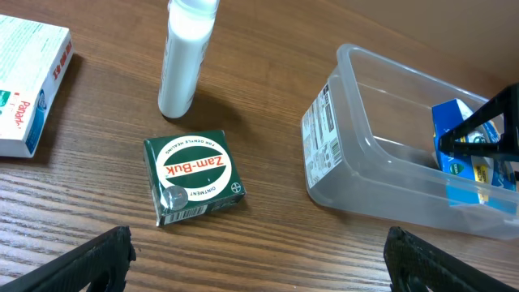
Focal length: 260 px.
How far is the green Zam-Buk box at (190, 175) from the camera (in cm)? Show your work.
Real span ≈ 6.1 cm
Edges: (150, 183), (235, 167)
Span in pixels = sqrt((235 - 150)^2 + (183 - 167)^2) = 86 px
Distance = focal length * real span / span in pixels = 260 * 6.1 / 86 = 18.4 cm
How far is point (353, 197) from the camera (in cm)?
22.9
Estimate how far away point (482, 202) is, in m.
0.227
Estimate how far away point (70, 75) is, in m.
0.231
